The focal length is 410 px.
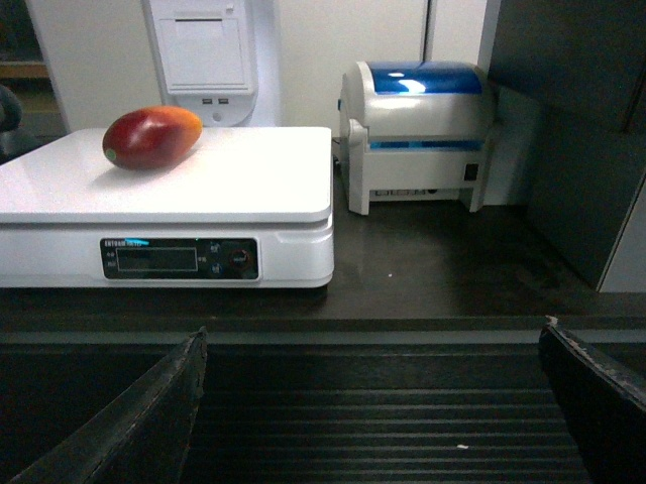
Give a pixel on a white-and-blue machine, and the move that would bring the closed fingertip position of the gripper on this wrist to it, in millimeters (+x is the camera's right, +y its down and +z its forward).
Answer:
(419, 132), offset (95, -161, 371)

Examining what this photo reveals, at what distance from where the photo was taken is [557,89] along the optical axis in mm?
326

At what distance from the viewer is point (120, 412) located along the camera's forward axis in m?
0.073

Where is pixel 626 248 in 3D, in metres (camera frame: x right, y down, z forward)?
(0.259, -0.002, 0.354)

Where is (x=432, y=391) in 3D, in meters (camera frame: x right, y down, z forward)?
(0.100, 0.137, 0.395)

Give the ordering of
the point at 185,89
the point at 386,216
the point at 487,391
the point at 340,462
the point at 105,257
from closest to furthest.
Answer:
1. the point at 105,257
2. the point at 487,391
3. the point at 340,462
4. the point at 386,216
5. the point at 185,89

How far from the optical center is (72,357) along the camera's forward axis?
0.364m

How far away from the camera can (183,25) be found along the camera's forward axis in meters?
0.542

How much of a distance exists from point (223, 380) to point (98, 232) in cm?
17.0

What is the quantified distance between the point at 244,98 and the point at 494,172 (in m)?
0.372

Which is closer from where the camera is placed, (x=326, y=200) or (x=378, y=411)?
(x=326, y=200)

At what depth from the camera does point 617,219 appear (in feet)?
1.148

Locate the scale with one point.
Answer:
(203, 193)

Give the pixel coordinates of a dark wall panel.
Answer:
[575, 132]

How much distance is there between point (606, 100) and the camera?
0.879 feet

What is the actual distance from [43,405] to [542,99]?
536mm

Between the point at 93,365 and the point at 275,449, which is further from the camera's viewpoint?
the point at 275,449

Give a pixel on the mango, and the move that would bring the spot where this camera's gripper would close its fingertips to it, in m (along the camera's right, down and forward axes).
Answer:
(152, 137), offset (-0.177, -0.131, 0.286)

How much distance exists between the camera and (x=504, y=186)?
532 mm

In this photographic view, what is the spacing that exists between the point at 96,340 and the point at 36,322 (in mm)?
50

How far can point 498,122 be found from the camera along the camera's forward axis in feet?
1.556
